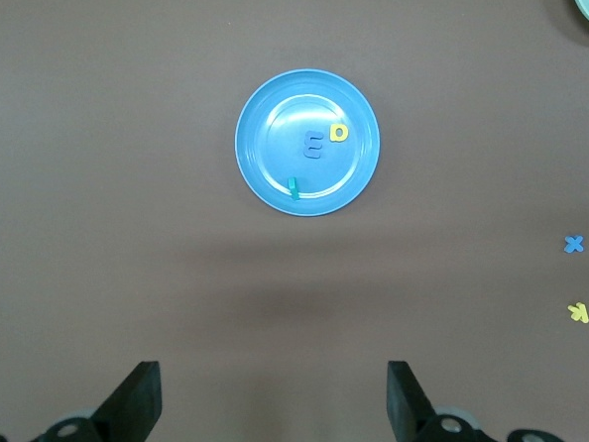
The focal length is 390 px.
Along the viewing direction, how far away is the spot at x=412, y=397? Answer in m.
Roughly 0.12 meters.
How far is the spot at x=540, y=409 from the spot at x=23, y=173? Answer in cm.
Roughly 89 centimeters.
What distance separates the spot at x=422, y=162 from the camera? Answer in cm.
Roughly 55 centimeters.
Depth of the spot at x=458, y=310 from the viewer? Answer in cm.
Roughly 59 centimeters.
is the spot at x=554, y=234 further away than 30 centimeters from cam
Yep.
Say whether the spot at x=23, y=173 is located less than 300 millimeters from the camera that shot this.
Nope.
